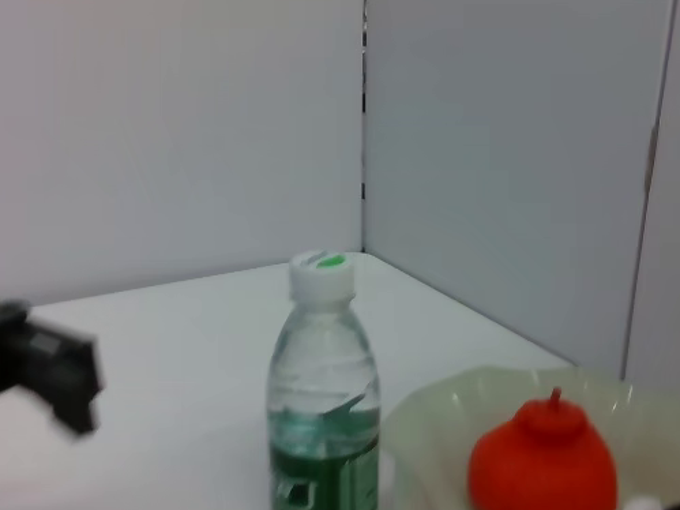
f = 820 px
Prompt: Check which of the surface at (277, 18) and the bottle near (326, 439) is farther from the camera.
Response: surface at (277, 18)

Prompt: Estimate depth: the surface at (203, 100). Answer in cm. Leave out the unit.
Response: 84.1

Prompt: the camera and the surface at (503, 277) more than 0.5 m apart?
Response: Yes

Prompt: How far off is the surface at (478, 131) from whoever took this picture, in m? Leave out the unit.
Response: 0.757

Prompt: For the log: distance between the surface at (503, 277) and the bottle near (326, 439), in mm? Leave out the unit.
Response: 387

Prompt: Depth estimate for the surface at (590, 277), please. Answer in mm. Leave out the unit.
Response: 663

